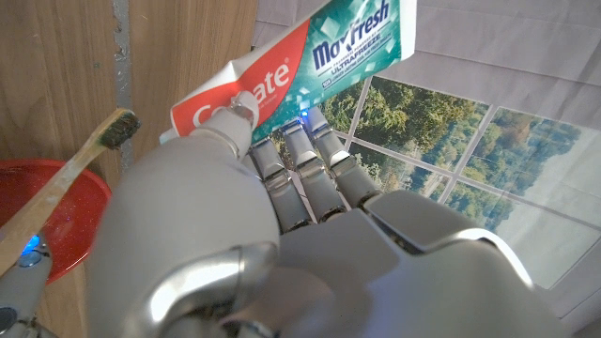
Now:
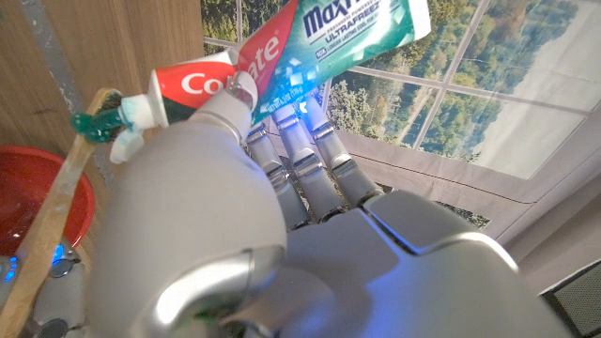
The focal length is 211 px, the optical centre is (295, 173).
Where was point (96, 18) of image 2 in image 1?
[164, 74]
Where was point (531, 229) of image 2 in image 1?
out of view
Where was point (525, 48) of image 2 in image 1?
[532, 157]
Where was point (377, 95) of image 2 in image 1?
[389, 172]
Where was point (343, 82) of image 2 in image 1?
[358, 154]
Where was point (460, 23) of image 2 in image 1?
[469, 126]
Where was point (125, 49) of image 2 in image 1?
[178, 98]
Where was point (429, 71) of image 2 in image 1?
[440, 161]
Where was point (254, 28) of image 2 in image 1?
hidden
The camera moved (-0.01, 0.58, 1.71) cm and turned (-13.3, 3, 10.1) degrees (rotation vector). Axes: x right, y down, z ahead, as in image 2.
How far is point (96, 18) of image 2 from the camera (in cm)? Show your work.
Match in image 1: (164, 74)
Lens distortion: small, but non-square pixels can throw off triangulation
Estimated depth ≈ 27.5 cm
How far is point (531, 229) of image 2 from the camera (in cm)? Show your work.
Match in image 1: out of view, so can't triangulate
Estimated depth ≈ 43.0 cm
